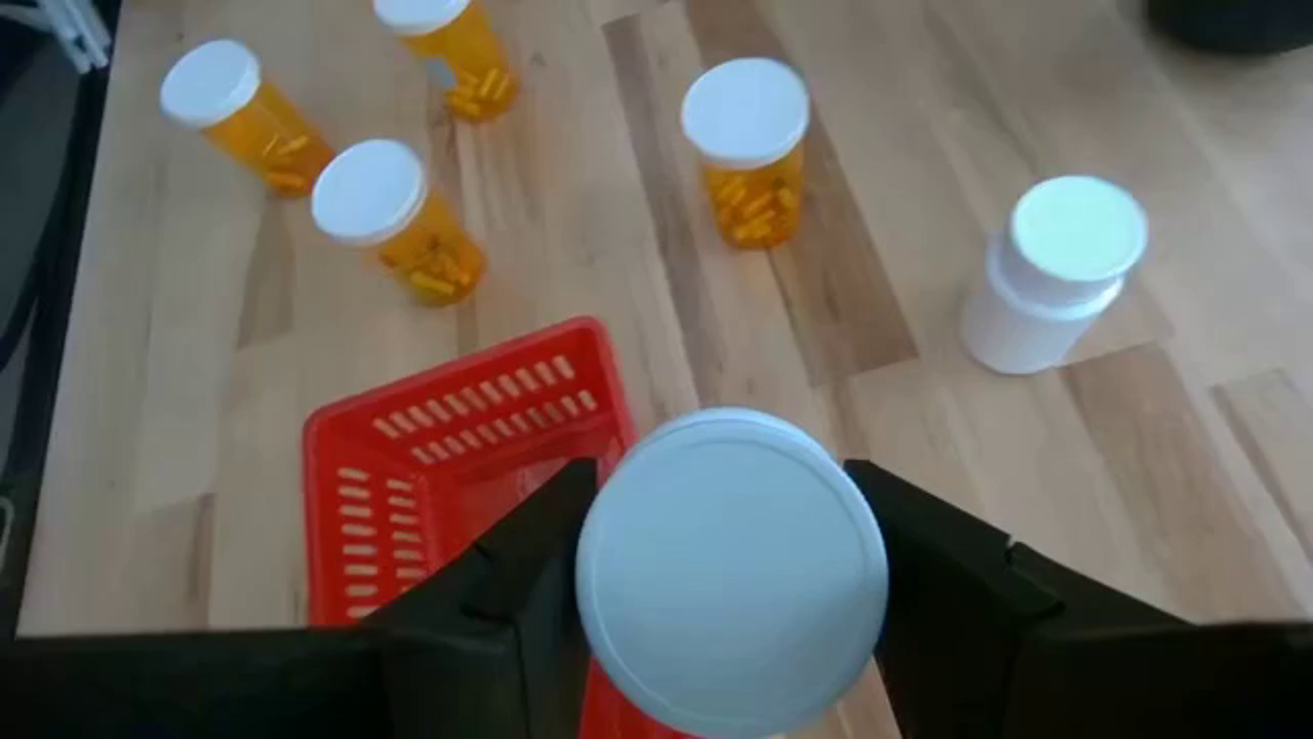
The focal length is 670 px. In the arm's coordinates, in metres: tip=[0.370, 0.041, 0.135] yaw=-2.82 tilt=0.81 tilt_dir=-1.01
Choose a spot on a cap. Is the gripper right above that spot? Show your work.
Cap: at (731, 565)
Where the gripper would land: (733, 482)
Error right in the image ≈ 0.004 m
Error up in the image ≈ -0.017 m
Image right, in the arm's axes = (cos(yaw), sin(yaw)) = (cos(-2.82), sin(-2.82)) = (-0.949, -0.316)
Image up, in the arm's axes = (-sin(yaw), cos(yaw)) = (0.316, -0.949)
Move = error right * image right + error up * image up = 0.004 * (-0.949, -0.316) + (-0.017) * (0.316, -0.949) = (-0.009, 0.015) m
Goal = tip + move = (0.370, 0.041) + (-0.009, 0.015) = (0.361, 0.056) m
Length of the move = sqrt((-0.009)^2 + 0.015^2) = 0.017 m
Lined up (within 0.02 m)? 0.017 < 0.02, so yes
